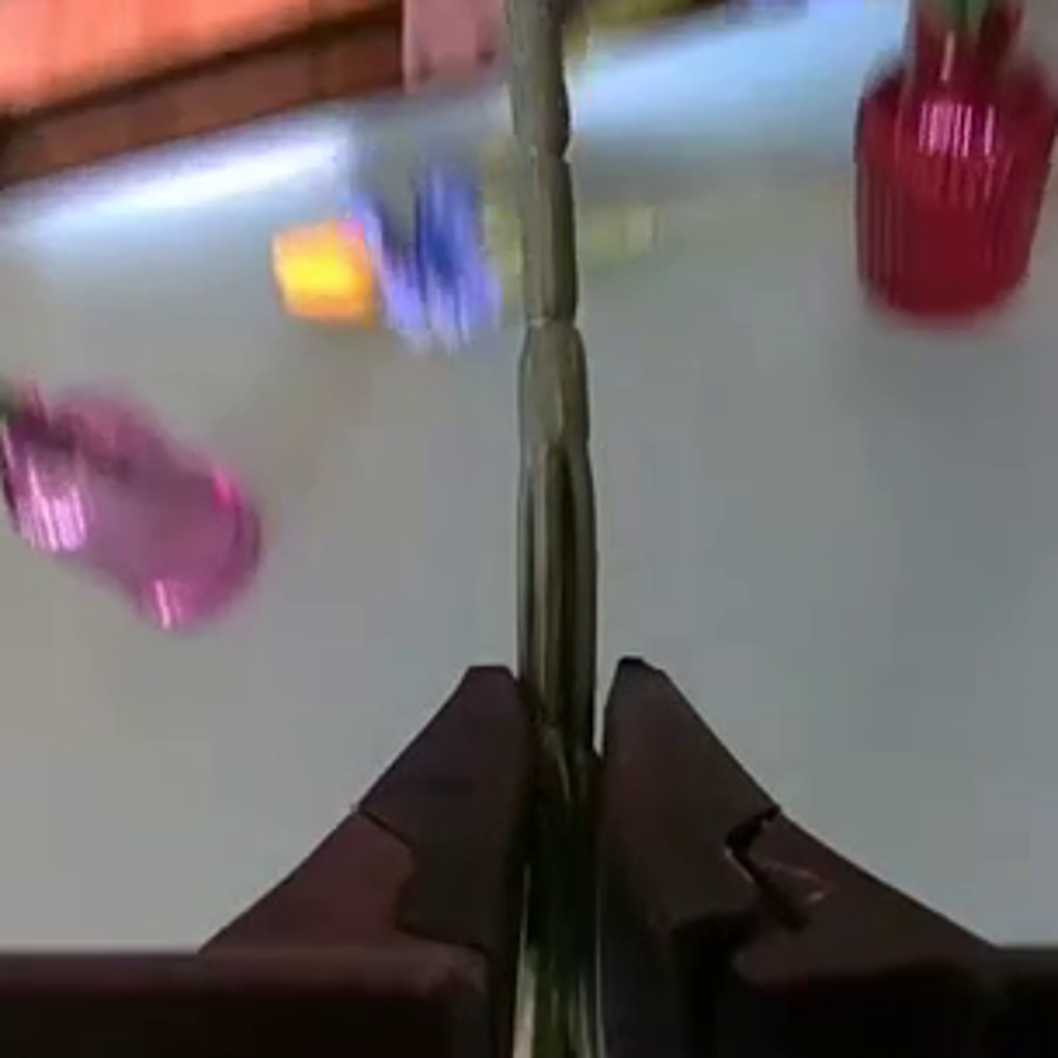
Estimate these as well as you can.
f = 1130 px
Operator: With y measured downward from the top of the image, whose center has the lower y number, the red vase at [962, 105] or the purple vase at [123, 504]?
Robot: the red vase
Operator: Sweeping the gripper from the image's left edge toward its right edge, which object does it meet first, the purple vase at [123, 504] or the red vase at [962, 105]?
Robot: the purple vase
Operator: If an object sitting exactly at the photo's centre swapped places with the purple vase at [123, 504], which way would that object move, right or left?
Robot: left
Operator: To keep the red vase at [962, 105] in the shot while discarding one half, right or left, which half goes?
Robot: left
